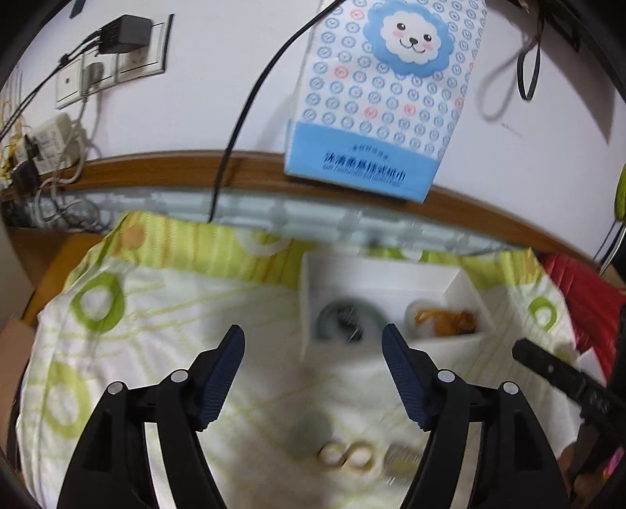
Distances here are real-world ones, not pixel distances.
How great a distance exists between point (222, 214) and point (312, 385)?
252mm

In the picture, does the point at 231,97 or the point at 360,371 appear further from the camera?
the point at 231,97

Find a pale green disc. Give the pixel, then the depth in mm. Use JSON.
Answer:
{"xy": [311, 432], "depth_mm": 142}

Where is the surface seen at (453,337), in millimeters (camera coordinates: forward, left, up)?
(210, -143, -72)

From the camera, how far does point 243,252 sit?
253mm

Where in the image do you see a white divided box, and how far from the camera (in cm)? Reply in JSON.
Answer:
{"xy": [344, 270], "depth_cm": 23.2}

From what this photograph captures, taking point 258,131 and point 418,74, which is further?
point 258,131

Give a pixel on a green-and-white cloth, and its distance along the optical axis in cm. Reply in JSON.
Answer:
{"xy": [164, 297], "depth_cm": 19.8}

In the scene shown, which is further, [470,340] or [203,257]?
[203,257]

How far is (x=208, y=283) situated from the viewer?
0.221m

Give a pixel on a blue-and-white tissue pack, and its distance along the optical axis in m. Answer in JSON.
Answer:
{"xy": [375, 94], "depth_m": 0.154}

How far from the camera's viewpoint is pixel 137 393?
0.061 meters

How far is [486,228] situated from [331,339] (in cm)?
28.0

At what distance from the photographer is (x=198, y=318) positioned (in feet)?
0.630

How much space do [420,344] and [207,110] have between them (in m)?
0.328

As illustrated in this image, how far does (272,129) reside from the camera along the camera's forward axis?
9.68 inches

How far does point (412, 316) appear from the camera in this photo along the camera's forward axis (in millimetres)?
235

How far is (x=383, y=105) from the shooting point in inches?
6.33

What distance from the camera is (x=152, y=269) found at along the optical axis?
0.714 ft

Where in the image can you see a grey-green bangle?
[348,317]

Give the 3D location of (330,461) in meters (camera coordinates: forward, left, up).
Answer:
(0.128, -0.011, -0.135)

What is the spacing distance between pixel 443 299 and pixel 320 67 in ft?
0.907

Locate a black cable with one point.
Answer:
(250, 98)
